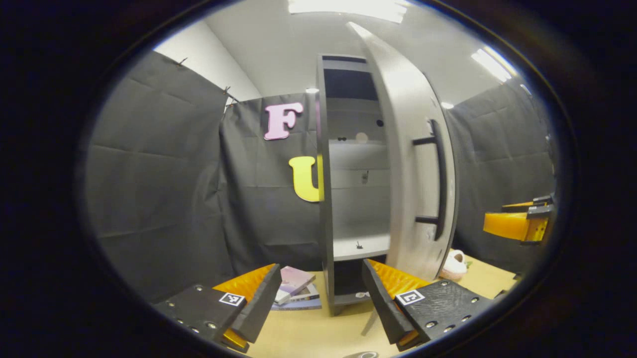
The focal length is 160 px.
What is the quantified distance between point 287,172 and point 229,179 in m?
0.343

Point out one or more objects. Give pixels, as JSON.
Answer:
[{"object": "grey cabinet", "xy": [348, 164]}, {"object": "empty shelf", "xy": [361, 246]}, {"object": "door handle", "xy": [438, 179]}]

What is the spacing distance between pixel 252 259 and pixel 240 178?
540mm

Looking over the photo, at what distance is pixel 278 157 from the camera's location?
0.829 m

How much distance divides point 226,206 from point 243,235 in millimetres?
208

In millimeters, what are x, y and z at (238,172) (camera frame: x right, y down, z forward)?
(-444, -56, 808)

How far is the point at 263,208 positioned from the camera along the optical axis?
783 mm

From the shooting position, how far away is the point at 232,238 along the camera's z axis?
769 millimetres

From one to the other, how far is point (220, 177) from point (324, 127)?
2.489ft

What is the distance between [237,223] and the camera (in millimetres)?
773

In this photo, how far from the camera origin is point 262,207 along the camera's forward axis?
78.3 centimetres

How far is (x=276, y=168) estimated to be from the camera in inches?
32.43

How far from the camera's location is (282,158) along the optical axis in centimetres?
82.9

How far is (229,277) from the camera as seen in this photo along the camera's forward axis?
2.319ft

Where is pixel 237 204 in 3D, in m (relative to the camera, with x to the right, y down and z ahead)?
(-0.436, 0.141, 0.776)
